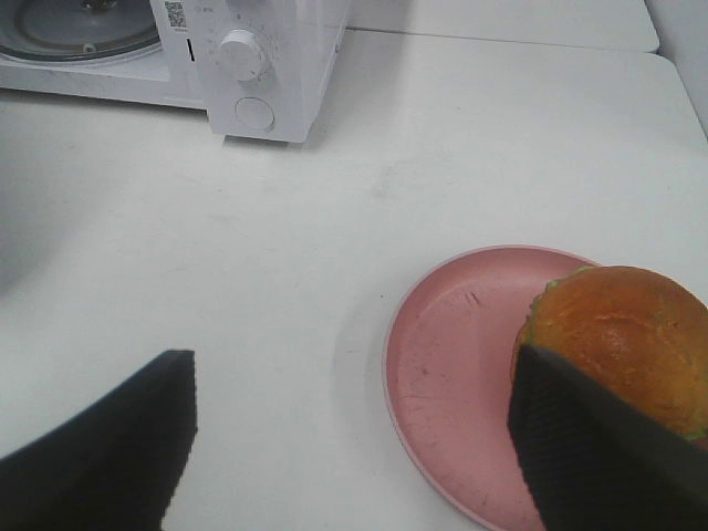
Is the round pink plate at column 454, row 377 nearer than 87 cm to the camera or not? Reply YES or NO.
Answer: YES
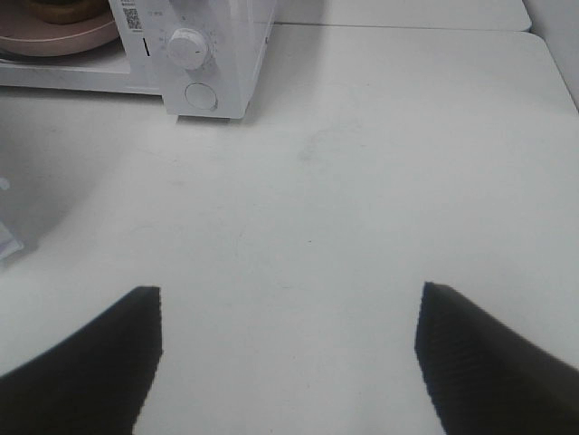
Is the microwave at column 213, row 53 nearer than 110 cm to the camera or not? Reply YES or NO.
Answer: YES
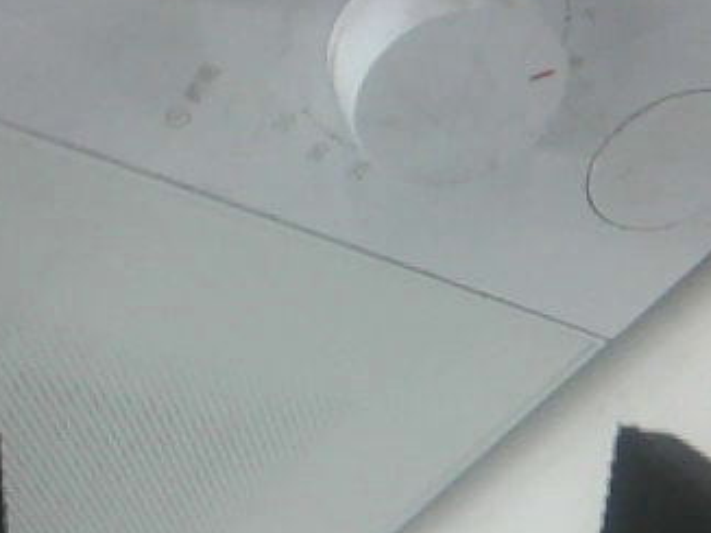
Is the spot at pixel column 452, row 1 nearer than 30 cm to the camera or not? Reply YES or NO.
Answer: YES
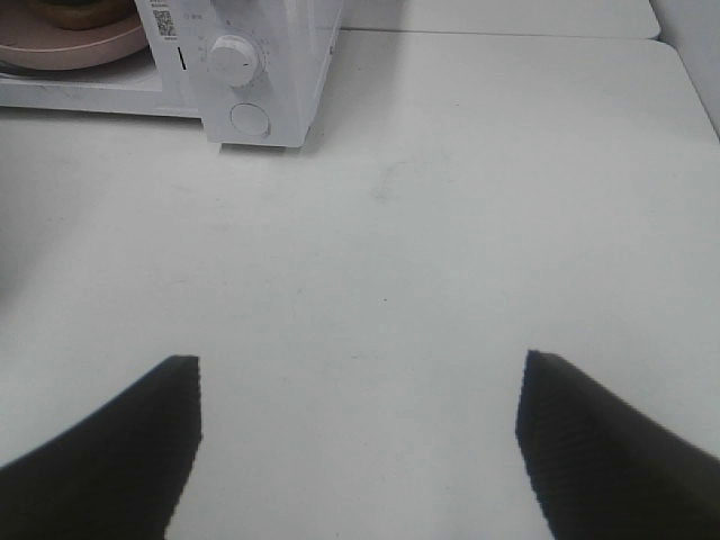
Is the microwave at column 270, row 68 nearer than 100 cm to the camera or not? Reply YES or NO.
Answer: YES
